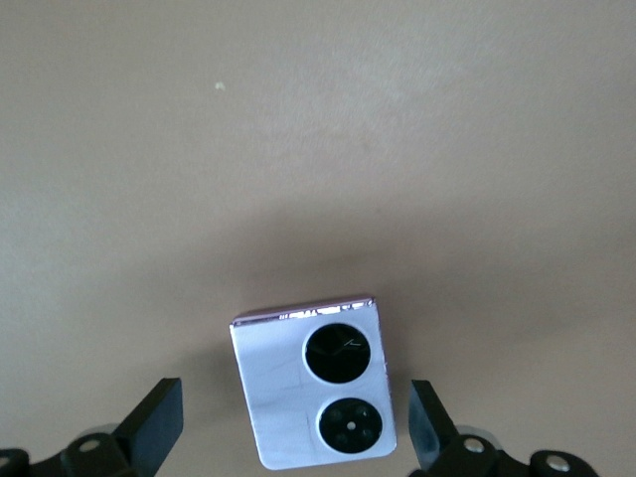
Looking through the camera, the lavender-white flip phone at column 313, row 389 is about 19.4 cm away.
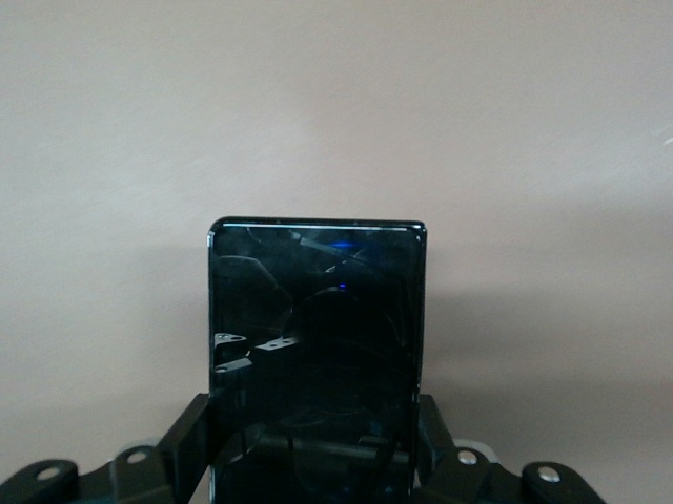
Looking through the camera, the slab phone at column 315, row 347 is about 13.2 cm away.
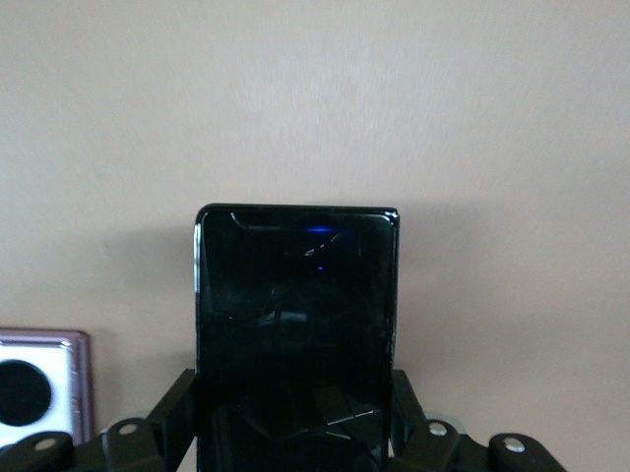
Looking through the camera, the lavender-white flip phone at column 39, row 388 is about 16.8 cm away.
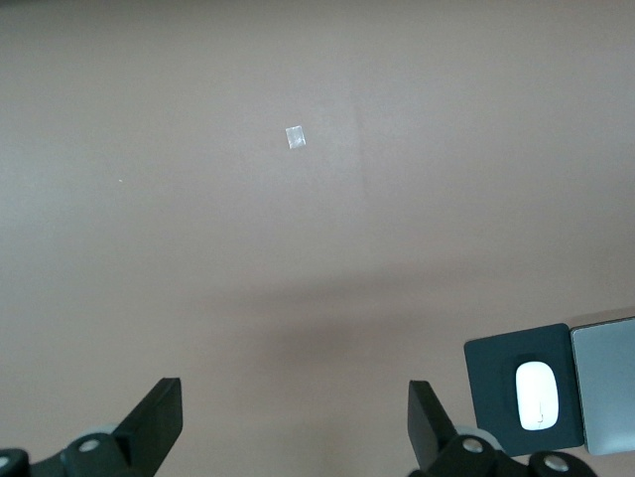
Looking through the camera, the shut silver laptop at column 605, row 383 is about 58.6 cm away.
